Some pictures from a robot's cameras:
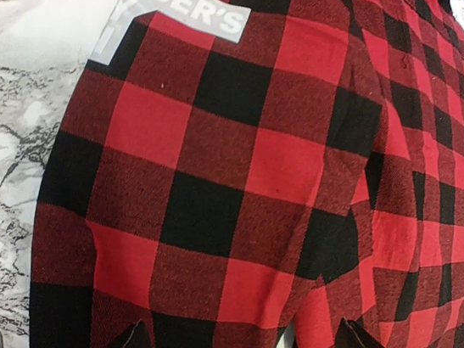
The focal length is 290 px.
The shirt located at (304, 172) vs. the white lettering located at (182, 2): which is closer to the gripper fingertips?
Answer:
shirt
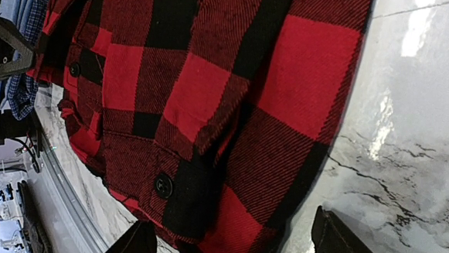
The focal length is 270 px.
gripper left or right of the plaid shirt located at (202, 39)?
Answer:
right
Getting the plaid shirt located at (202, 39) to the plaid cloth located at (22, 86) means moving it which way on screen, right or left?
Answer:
left
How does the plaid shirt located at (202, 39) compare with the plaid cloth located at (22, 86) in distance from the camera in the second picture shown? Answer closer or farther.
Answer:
closer
